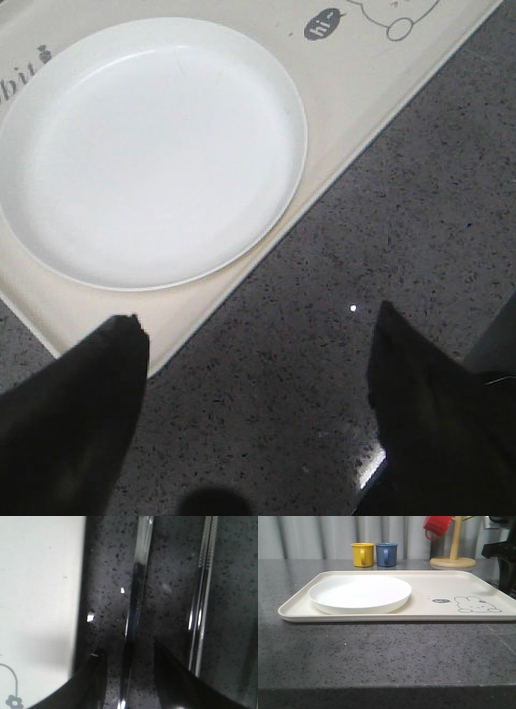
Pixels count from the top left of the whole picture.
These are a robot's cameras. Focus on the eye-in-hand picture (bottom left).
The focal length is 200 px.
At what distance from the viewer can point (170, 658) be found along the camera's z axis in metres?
0.095

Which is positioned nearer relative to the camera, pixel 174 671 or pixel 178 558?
pixel 174 671

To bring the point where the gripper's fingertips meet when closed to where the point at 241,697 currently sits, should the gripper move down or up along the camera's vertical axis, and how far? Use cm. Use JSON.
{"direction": "down", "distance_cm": 3.0}

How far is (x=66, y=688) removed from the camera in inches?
2.92

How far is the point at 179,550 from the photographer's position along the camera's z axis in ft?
0.399

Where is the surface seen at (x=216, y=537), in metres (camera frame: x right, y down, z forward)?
(0.053, -0.043, 0.121)

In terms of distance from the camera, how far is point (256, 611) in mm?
127

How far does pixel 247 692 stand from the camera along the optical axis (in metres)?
0.136

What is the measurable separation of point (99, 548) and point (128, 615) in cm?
4.5

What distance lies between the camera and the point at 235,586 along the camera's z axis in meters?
0.125

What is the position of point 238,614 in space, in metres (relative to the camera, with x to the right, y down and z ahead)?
(0.071, 0.004, 0.128)

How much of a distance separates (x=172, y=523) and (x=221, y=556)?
0.036 metres

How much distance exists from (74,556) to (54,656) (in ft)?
0.215

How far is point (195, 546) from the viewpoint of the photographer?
121mm

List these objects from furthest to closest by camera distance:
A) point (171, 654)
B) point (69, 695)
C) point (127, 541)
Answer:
point (127, 541) > point (171, 654) > point (69, 695)

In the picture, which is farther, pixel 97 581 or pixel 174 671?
pixel 97 581

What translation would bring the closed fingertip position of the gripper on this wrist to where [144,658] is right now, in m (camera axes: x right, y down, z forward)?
(0.008, 0.002, 0.016)

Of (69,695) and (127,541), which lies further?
(127,541)

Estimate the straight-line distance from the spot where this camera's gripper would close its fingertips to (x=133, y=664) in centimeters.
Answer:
1.8

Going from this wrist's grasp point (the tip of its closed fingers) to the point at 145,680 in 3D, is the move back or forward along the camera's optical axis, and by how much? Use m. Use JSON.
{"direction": "forward", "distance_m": 0.018}

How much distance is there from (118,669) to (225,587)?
87 mm

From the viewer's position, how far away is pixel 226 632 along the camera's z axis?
13.0 cm

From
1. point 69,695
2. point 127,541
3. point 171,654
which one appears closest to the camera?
point 69,695

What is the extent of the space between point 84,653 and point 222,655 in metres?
0.091

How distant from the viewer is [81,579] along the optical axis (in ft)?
0.399

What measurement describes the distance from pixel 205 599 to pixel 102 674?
0.078 metres

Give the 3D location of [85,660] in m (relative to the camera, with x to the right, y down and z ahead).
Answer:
(-0.028, 0.035, 0.132)
